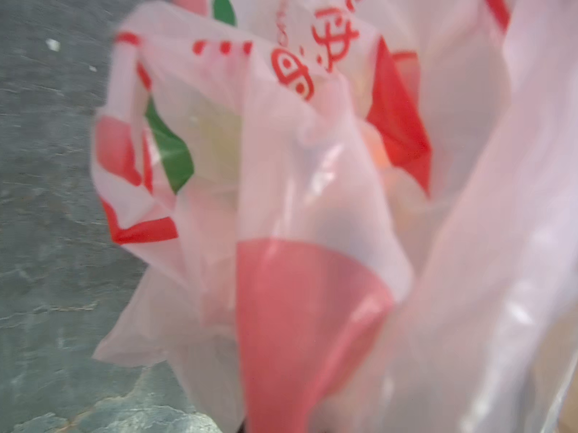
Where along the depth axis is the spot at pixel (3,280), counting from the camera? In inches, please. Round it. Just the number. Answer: 6
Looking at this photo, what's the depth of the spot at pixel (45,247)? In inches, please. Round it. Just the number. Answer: 7
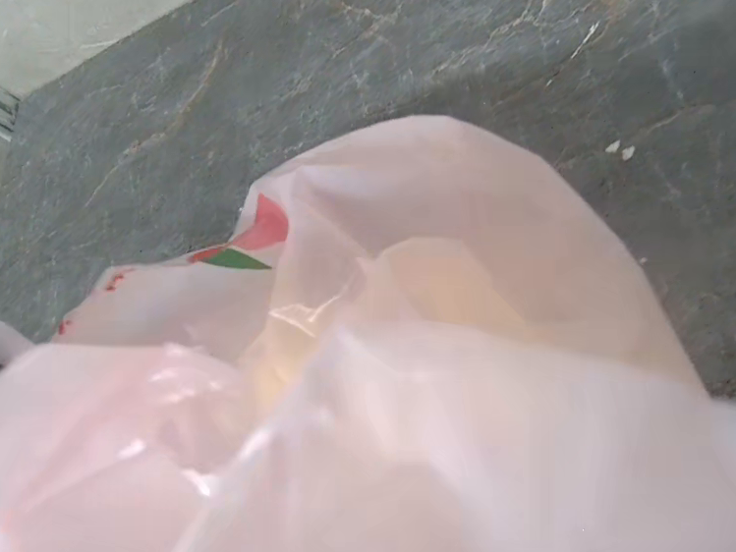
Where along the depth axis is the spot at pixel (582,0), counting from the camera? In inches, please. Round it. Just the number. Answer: 13
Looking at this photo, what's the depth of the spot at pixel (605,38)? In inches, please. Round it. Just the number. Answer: 12
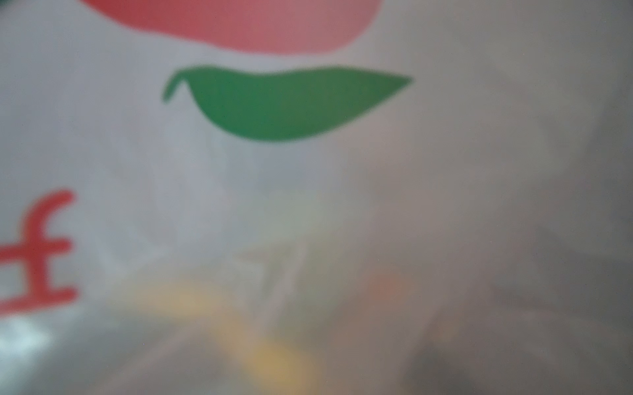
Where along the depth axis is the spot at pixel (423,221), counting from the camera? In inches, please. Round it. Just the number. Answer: 6
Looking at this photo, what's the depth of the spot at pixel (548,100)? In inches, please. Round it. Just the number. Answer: 6
